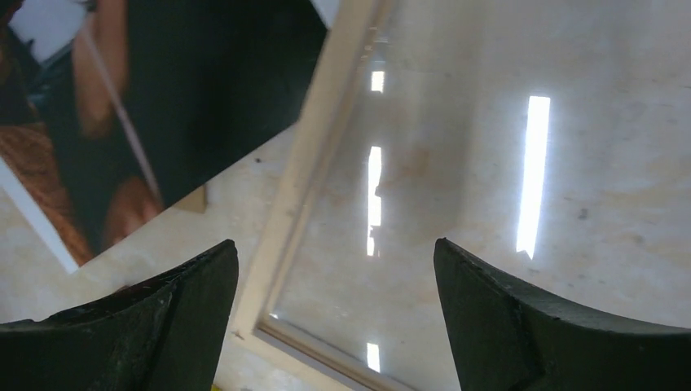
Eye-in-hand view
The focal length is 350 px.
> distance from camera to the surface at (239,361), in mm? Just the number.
275
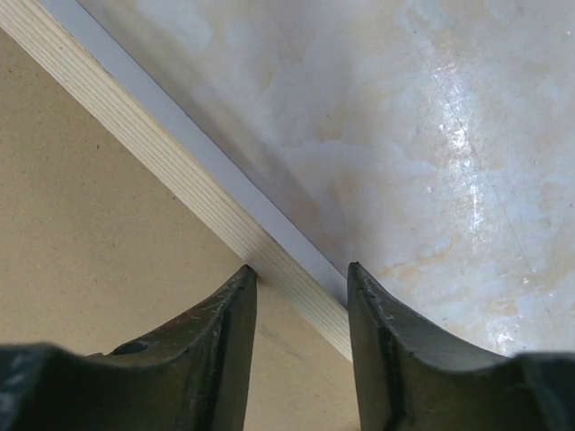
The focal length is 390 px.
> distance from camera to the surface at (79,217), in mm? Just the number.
156
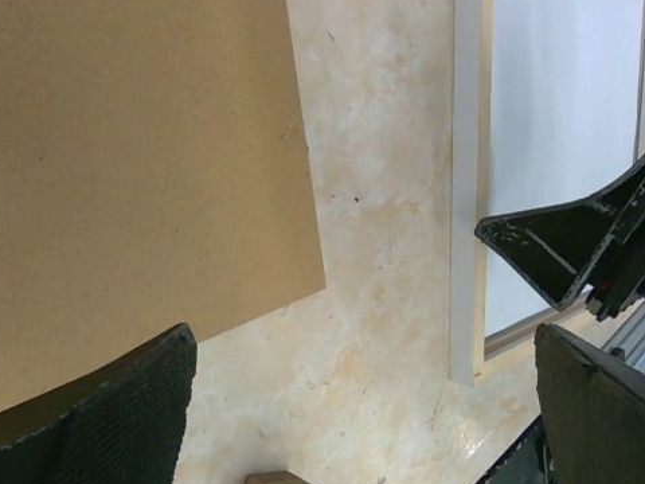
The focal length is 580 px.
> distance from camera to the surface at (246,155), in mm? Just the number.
282
